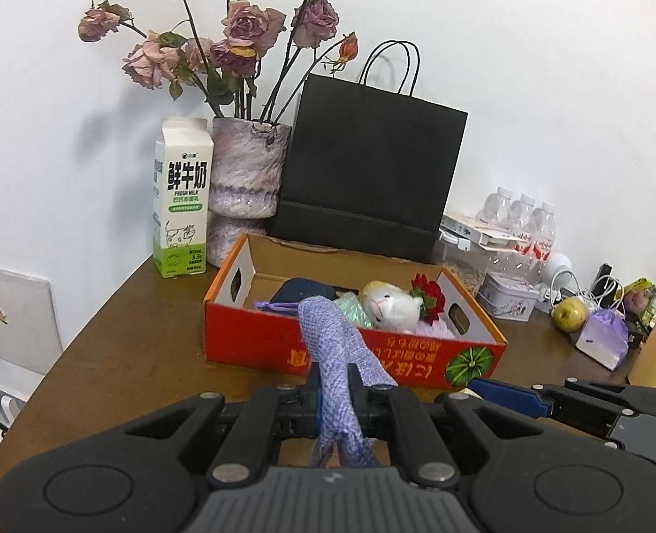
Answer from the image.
The range from the camera to the spot at pixel (x=421, y=436) is 71 millimeters.
Of the two, the spot at pixel (x=203, y=254) and the spot at pixel (x=570, y=388), the farther is the spot at pixel (x=203, y=254).
The camera sees the spot at pixel (x=402, y=89) at a depth of 553 millimeters.
A straight line from the spot at pixel (x=421, y=436) to the spot at pixel (x=573, y=80) would be 809 millimeters long.
Measured point to point, the spot at pixel (x=203, y=254) and the spot at pixel (x=489, y=263) are 471 millimeters apart.
The camera sees the spot at pixel (x=63, y=217) at a depth of 590 millimeters.
The camera is separated from the spot at pixel (x=573, y=80) by 530 millimeters.
